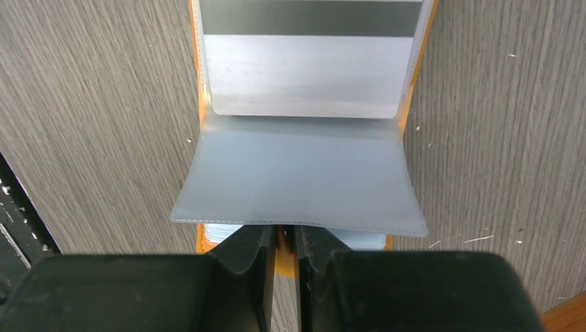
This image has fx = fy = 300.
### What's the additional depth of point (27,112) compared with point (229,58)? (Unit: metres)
0.029

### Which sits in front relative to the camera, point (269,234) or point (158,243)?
point (269,234)

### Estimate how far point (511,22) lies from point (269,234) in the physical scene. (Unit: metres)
0.139

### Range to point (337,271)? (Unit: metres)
0.037

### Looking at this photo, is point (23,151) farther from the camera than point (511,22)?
yes

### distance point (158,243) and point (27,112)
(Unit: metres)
0.100

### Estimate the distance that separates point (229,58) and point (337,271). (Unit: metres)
0.111

